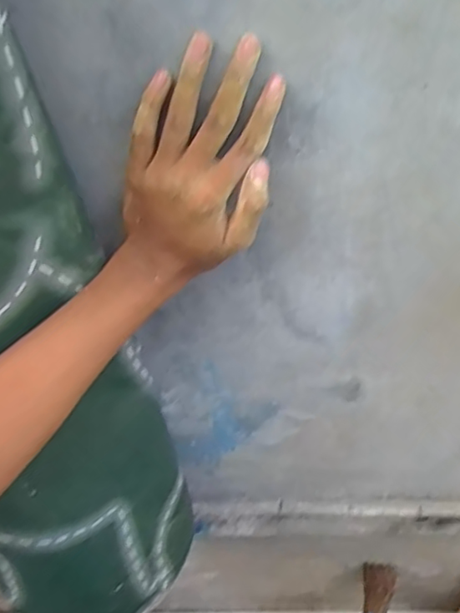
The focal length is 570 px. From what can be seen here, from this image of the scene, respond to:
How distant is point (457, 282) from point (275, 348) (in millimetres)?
188

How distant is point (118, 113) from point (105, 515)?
37.6 centimetres

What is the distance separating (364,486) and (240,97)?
0.606 m

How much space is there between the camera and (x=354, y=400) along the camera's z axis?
0.635 metres

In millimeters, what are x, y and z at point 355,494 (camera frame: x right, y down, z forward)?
(181, 270, 810)

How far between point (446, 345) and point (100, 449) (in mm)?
347

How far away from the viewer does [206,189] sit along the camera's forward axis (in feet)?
1.264

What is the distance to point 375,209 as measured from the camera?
43.5 cm

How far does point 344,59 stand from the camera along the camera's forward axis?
348mm

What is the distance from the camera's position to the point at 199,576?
4.024ft

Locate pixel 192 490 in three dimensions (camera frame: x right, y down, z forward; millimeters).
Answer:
(-51, 261, 825)

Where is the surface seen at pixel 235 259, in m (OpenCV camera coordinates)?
(0.006, -0.041, 0.493)

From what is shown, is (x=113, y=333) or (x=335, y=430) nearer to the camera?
(x=113, y=333)

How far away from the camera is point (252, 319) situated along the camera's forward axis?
547mm

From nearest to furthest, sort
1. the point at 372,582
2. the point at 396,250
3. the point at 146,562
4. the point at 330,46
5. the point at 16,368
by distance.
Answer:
the point at 330,46 → the point at 16,368 → the point at 396,250 → the point at 146,562 → the point at 372,582

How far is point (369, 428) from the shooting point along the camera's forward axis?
682 mm

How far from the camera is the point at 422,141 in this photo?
1.270 feet

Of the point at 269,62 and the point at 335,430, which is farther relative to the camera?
the point at 335,430

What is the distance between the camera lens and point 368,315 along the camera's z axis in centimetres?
53.0

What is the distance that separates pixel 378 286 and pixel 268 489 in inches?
17.08

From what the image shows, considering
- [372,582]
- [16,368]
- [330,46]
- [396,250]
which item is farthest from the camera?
[372,582]

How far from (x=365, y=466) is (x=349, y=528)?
150mm

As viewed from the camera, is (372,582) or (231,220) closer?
(231,220)
